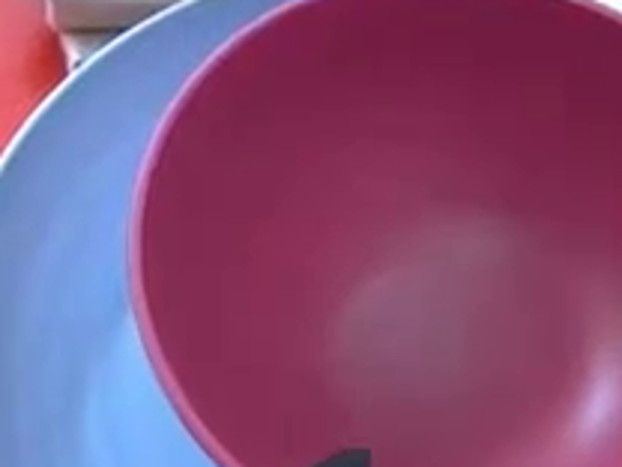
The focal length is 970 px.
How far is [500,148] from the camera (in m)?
0.263

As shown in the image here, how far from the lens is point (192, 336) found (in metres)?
0.206

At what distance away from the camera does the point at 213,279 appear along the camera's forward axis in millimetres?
223

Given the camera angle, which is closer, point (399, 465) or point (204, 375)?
point (204, 375)

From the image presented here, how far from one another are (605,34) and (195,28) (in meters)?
0.123

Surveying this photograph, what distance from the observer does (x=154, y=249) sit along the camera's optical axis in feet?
0.674

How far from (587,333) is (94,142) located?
14.7 centimetres

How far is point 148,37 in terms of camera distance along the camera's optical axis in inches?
11.58

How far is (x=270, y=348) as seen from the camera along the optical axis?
0.234m

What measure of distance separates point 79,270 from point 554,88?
13.6cm

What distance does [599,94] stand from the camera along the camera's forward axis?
248mm

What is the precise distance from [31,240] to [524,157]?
0.133 metres

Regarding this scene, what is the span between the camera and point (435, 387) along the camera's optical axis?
0.257 meters

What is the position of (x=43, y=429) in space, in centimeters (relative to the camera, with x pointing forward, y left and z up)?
(25.1, 6.7, -5.0)

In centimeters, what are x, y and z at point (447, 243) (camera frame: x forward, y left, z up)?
(27.1, -3.9, -0.3)

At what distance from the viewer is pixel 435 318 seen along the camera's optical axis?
266 millimetres

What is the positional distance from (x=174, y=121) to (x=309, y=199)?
0.047 m

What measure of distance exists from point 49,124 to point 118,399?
0.252 ft

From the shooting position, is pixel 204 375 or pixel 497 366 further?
pixel 497 366

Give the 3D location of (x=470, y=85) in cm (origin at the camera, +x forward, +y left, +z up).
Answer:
(25.6, -4.2, 3.8)
